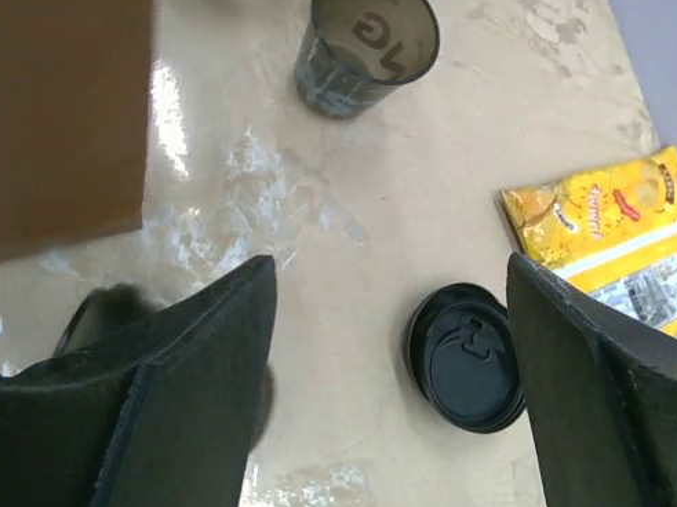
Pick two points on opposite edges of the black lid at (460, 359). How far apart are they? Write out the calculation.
Physical size: about 9.9 cm
Opposite edges: (444, 287), (476, 431)
Apparent size = sqrt((476 - 444)^2 + (431 - 287)^2) = 148 px
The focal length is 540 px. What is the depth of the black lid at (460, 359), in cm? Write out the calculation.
Distance from the camera = focal length * physical size / apparent size = 540 * 9.9 / 148 = 36.1 cm
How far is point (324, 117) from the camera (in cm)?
41.5
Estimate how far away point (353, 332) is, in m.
0.378
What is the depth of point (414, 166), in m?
0.438
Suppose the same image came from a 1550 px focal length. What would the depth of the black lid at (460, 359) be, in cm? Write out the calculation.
Distance from the camera = focal length * physical size / apparent size = 1550 * 9.9 / 148 = 103.7 cm
